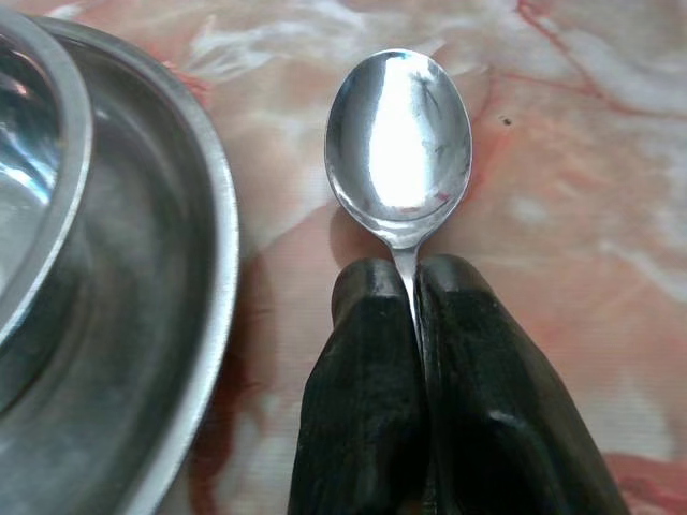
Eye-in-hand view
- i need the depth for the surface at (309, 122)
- 15.0 centimetres
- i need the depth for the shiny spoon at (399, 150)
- 11.2 centimetres
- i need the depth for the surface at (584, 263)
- 11.8 centimetres
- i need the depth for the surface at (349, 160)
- 11.3 centimetres
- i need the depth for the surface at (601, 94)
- 15.2 centimetres
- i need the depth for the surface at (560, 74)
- 15.8 centimetres
